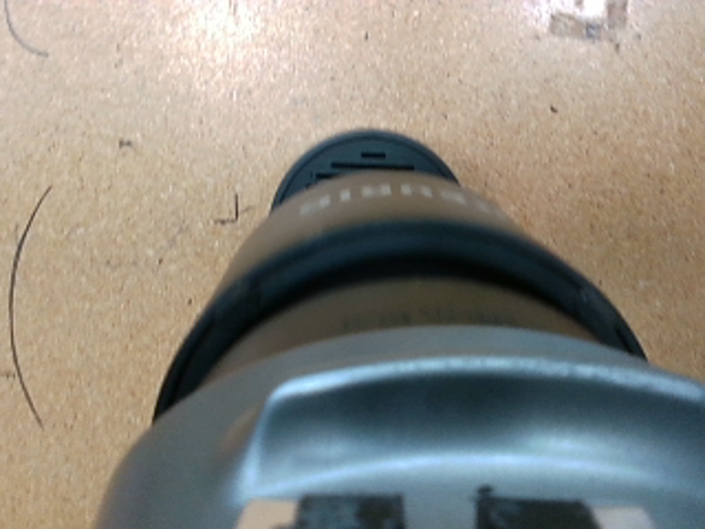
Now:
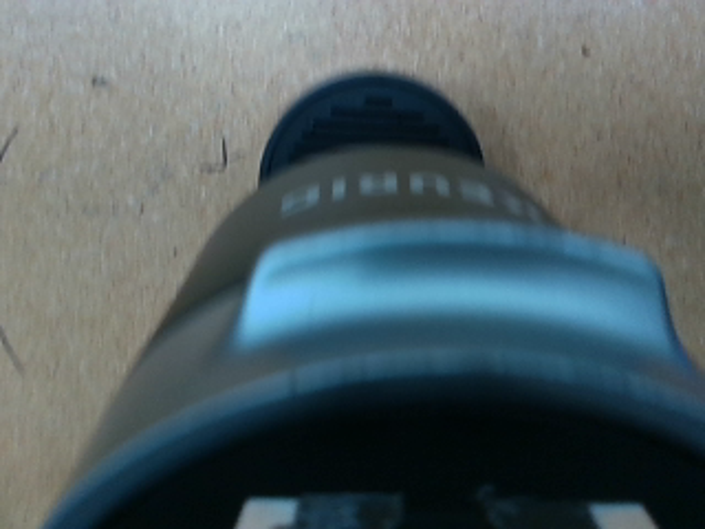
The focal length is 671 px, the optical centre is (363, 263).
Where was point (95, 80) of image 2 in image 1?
[122, 142]
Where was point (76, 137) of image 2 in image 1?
[102, 195]
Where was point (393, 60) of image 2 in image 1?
[385, 119]
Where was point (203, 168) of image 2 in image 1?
[217, 220]
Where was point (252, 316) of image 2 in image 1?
moved
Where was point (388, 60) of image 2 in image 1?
[381, 119]
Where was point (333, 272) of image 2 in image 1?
moved
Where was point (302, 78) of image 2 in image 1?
[306, 136]
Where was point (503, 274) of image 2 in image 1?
moved
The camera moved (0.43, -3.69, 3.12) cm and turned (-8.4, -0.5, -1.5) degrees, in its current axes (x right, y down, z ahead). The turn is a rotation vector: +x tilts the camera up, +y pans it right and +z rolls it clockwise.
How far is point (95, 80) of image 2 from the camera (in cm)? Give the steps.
Same point in image 1: (122, 142)
Lens distortion: small
With the camera's turn undone = (122, 142) rotated by (8.4, 0.5, 1.5) degrees = (124, 31)
Shift in y = 31 - 80 = -49 px
Pixels from centre = 31 - 263 = -232 px
Depth = (focal length * move down - pixels from centre * move ahead) / shift = (671 * (-3.69) - (-232) * 3.12) / (-49) = (-2475.99 - (-723.84)) / (-49) = -1752.15 / (-49) = 35.8 cm
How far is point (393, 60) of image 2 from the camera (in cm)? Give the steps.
Same point in image 1: (385, 119)
Lens distortion: small
With the camera's turn undone = (385, 119) rotated by (8.4, 0.5, 1.5) degrees = (397, 13)
Shift in y = 13 - 60 = -47 px
Pixels from centre = 13 - 263 = -250 px
Depth = (focal length * move down - pixels from centre * move ahead) / shift = (671 * (-3.69) - (-250) * 3.12) / (-47) = (-2475.99 - (-780)) / (-47) = -1695.99 / (-47) = 36.1 cm
